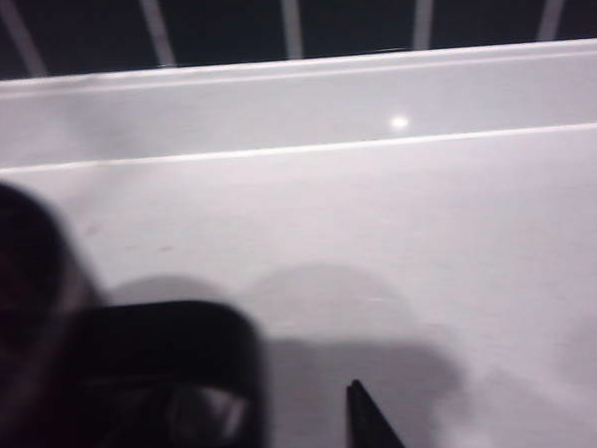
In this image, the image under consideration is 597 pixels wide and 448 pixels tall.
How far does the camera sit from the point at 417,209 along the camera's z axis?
10.18 inches

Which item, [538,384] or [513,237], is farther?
[513,237]

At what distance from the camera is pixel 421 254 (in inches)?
9.20

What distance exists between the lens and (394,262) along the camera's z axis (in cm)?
23.1

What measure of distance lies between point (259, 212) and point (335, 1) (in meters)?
0.127

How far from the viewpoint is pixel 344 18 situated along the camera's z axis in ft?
0.869

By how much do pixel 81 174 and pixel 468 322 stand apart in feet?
0.824

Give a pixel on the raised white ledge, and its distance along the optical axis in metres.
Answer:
(302, 92), 0.282 metres

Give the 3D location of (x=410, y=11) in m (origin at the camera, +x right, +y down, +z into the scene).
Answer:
(0.065, -0.124, 0.264)

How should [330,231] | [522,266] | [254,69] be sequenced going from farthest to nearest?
[254,69]
[330,231]
[522,266]

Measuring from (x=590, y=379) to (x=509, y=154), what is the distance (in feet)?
0.509

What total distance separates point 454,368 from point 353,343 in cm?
4.2

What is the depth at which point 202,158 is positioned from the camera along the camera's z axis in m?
0.307

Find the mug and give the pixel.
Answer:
(21, 313)

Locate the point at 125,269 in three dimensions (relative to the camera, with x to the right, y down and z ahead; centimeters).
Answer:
(-9.0, 2.3, 23.9)

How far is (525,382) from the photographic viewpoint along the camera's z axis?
7.08 inches

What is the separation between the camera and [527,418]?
0.557 ft

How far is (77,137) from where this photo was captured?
29.6 cm
